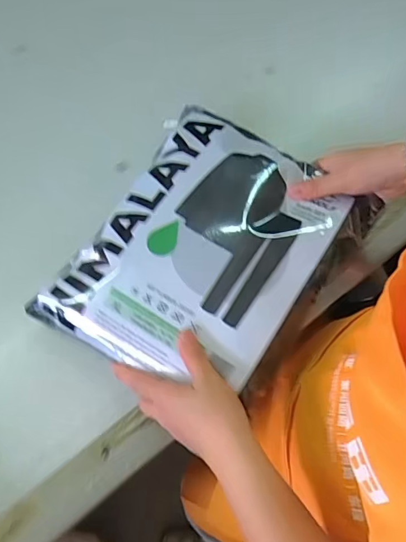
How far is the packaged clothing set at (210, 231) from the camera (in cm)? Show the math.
Edge pixels: (260, 138), (122, 364)
Physical size ~ 26.5 cm
Apparent size = sqrt((260 - 122)**2 + (364 - 138)**2) = 265 px
Focal length ~ 450 px
Depth = focal length * physical size / apparent size = 450 * 26.5 / 265 = 45.0 cm
